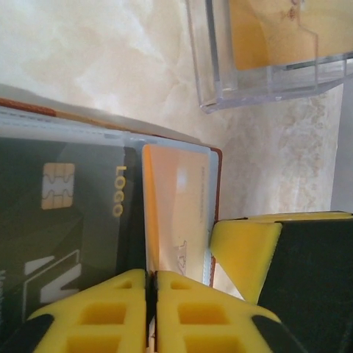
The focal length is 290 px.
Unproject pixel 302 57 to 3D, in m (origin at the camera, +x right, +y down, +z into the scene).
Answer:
(0.059, -0.056, 0.141)

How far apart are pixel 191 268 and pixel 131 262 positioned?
4.0 cm

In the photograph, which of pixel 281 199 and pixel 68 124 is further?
pixel 281 199

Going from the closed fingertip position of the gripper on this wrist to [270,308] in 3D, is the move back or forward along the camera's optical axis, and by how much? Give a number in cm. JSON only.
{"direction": "forward", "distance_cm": 2.1}

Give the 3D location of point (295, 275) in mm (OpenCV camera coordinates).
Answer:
(44, 37, 111)

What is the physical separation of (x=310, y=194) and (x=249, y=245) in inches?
10.80

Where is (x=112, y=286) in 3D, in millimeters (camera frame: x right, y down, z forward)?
(-17, 29, 75)

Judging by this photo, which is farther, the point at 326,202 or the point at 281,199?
the point at 326,202

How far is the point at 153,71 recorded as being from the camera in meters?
0.109

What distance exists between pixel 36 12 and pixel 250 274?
0.373 ft

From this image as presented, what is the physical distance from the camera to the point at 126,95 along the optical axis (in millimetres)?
98

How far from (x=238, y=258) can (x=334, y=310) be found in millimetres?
37

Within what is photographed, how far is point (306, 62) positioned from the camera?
147 mm

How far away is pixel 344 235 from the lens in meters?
0.106

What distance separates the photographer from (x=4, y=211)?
0.192 feet

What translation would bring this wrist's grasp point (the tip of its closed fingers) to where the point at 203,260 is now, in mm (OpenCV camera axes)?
(21, 5, 48)

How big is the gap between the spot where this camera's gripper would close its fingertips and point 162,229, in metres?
0.019

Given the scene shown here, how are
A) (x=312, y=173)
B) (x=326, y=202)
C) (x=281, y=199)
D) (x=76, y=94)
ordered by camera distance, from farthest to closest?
1. (x=326, y=202)
2. (x=312, y=173)
3. (x=281, y=199)
4. (x=76, y=94)

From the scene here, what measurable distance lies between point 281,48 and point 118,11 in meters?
0.084

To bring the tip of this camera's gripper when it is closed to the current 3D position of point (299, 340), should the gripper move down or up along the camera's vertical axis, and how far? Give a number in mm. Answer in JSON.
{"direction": "down", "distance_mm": 26}

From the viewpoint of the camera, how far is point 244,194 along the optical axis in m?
0.193

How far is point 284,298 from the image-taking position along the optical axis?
0.367 feet

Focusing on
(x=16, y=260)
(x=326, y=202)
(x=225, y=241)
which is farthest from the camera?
(x=326, y=202)

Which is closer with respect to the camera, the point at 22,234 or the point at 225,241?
the point at 22,234

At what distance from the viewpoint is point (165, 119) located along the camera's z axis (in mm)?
117

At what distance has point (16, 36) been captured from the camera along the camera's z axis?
66 mm

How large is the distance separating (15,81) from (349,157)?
58.7 centimetres
